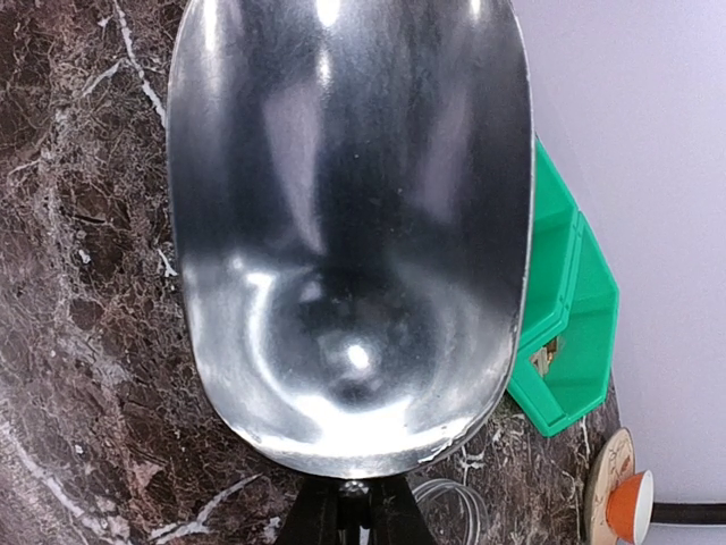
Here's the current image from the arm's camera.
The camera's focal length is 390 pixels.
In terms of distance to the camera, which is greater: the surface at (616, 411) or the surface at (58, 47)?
surface at (616, 411)
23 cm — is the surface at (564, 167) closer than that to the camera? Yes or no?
no
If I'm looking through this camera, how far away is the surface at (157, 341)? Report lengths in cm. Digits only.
17.9
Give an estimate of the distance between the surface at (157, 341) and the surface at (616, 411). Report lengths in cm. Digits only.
64.9
